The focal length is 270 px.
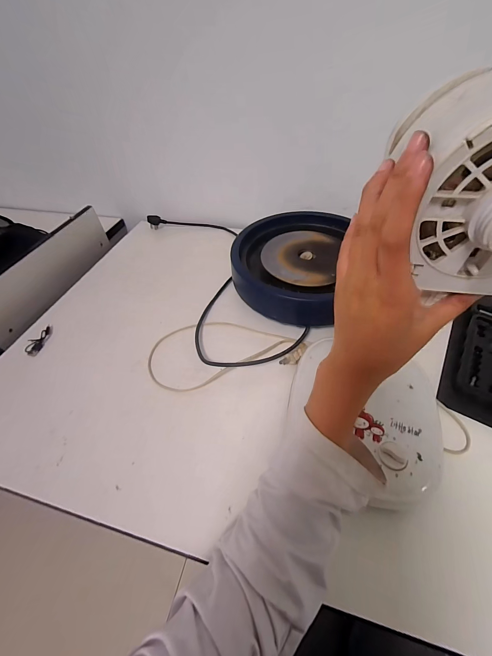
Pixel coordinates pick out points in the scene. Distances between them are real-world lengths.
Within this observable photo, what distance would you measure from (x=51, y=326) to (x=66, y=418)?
8.42 inches

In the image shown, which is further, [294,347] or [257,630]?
[294,347]

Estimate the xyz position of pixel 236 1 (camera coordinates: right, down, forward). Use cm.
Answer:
(-2.3, -82.8, 67.2)

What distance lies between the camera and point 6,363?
47.6cm

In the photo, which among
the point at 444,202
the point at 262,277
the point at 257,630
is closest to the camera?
the point at 444,202

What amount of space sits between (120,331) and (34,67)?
994mm

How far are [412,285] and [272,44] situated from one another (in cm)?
87.1

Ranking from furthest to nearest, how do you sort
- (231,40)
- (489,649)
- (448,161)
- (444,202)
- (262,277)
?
(231,40) > (262,277) > (489,649) > (444,202) > (448,161)

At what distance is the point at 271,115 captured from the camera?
2.475ft

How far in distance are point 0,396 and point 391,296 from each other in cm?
57.8

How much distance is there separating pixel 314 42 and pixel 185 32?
1.259ft

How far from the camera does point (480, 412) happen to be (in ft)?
1.20

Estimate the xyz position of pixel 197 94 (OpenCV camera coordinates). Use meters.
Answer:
(-0.144, -0.695, 0.789)

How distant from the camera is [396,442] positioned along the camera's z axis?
1.036 feet

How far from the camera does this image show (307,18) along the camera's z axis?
604mm

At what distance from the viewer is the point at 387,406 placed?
1.138 feet

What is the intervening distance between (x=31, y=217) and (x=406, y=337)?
910 millimetres

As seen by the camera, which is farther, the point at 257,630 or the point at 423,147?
the point at 257,630

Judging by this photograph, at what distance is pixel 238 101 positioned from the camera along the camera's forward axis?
0.75 metres

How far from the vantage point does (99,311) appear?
550mm

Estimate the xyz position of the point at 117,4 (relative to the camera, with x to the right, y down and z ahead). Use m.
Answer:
(-0.403, -1.015, 0.831)

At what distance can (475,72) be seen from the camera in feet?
0.56

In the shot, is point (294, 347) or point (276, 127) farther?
point (276, 127)
